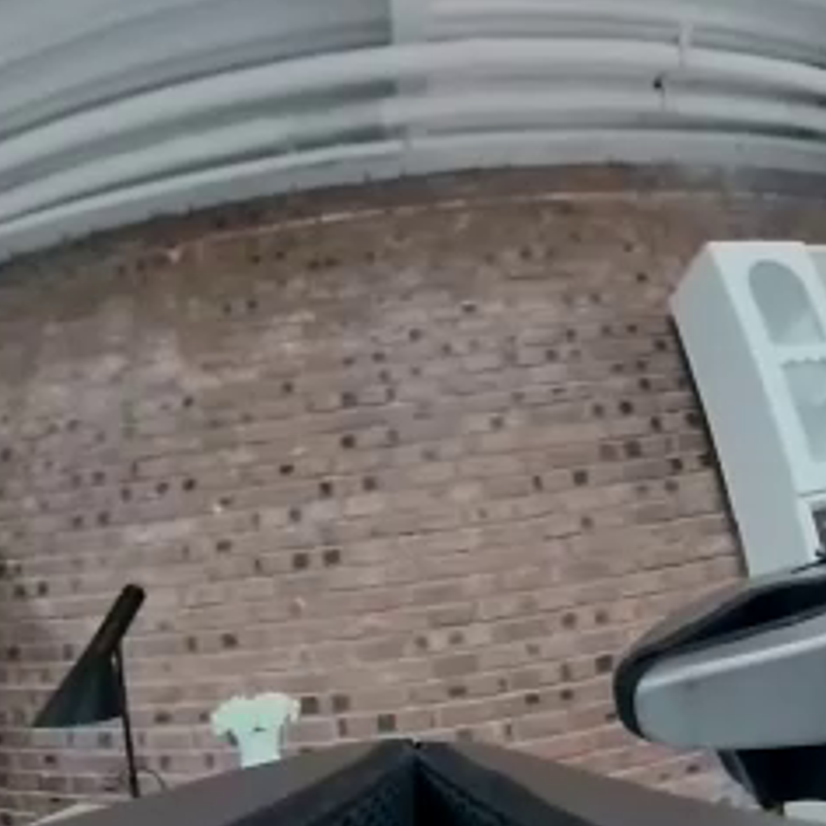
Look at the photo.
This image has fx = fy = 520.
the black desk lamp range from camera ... 726 millimeters
